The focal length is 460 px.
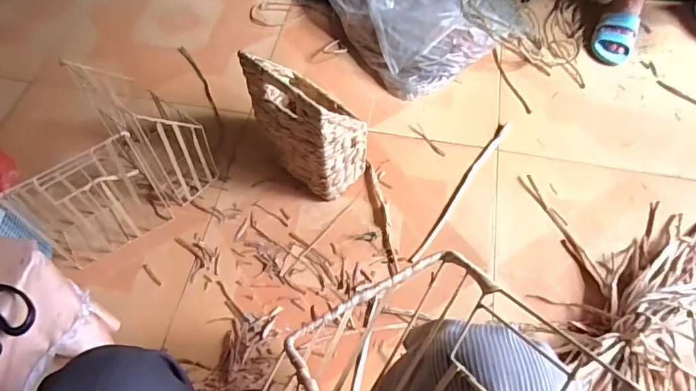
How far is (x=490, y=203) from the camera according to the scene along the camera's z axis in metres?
1.012

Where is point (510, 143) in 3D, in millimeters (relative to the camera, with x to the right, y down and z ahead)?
(369, -118, 1092)

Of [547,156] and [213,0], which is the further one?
[213,0]

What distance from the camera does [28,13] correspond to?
1.262m

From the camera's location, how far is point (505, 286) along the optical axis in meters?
0.908

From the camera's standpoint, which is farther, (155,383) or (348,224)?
(348,224)

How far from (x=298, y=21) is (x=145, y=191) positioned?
638 millimetres

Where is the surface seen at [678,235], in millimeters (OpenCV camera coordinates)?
(660, 81, 972)

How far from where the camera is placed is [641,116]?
116.5cm

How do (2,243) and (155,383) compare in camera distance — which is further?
(2,243)

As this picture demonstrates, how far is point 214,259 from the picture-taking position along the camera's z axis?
3.023 feet

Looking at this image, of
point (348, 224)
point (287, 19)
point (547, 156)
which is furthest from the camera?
point (287, 19)

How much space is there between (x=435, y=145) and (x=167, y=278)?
65.1cm

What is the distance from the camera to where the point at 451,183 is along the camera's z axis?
1035 mm

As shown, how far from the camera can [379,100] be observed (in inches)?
45.07

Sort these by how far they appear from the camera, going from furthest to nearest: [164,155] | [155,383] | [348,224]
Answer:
1. [348,224]
2. [164,155]
3. [155,383]

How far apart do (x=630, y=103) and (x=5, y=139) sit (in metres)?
1.479

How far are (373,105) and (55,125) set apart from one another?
2.522 feet

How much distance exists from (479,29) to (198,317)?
0.911m

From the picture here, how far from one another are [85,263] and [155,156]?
252 mm

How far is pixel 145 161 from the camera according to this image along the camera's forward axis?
2.833ft

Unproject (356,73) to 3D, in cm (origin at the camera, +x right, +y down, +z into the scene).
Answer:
(1.8, -31.2, 119.7)

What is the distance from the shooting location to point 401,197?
39.73 inches
